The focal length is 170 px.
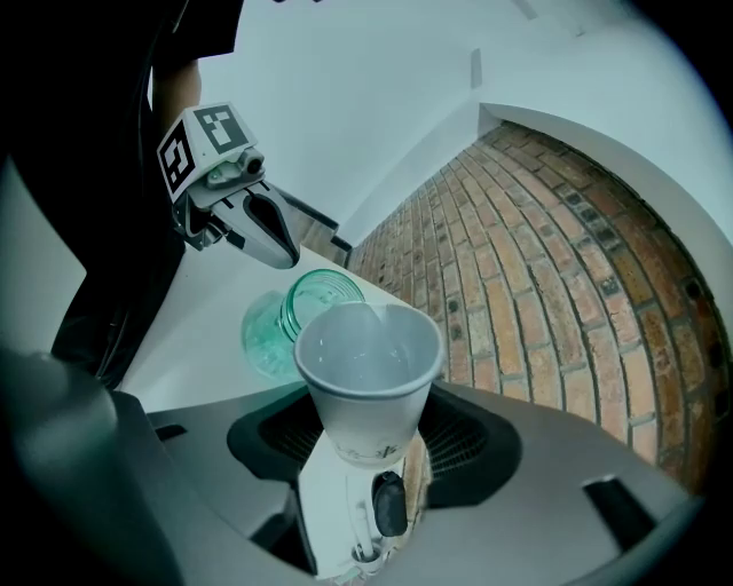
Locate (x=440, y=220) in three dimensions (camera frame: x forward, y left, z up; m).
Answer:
(0.652, -0.290, 0.317)

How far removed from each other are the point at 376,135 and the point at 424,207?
595 mm

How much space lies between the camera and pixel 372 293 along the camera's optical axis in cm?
48.6

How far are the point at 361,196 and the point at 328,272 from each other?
1.324m

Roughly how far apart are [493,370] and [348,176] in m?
1.363

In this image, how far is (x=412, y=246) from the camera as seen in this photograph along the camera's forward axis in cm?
73.8

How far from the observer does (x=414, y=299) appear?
58.8 cm

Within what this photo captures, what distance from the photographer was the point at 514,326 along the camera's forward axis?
11.57 inches

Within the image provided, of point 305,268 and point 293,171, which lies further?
point 293,171

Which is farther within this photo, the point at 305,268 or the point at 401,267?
the point at 401,267

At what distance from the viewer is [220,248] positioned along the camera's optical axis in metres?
0.278

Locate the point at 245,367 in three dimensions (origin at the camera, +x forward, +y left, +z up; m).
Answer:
(0.240, 0.208, -0.119)

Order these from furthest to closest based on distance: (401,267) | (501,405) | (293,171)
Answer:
(293,171)
(401,267)
(501,405)

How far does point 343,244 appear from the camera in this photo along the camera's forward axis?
1.506 m

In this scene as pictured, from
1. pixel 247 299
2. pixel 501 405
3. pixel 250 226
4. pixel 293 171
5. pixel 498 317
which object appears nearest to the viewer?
pixel 501 405

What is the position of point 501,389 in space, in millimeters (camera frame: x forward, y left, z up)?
(265, -255, -181)

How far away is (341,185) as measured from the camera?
1.167m

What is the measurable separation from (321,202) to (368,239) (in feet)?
1.725

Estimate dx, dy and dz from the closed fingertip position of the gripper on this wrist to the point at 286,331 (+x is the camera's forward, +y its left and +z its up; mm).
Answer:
(16, 56, 27)

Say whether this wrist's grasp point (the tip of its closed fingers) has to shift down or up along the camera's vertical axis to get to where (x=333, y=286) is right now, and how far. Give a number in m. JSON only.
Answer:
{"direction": "up", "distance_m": 0.061}

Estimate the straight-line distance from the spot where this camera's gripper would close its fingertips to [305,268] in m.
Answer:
0.334

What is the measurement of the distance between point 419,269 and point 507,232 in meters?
0.321

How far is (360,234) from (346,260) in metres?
0.261

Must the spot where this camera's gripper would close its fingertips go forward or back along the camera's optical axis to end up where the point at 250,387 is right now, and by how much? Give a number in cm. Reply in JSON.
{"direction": "forward", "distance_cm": 12.6}

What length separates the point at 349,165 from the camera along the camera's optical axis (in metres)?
1.026

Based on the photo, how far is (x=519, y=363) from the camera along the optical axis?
0.848 feet

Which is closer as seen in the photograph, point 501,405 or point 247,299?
point 501,405
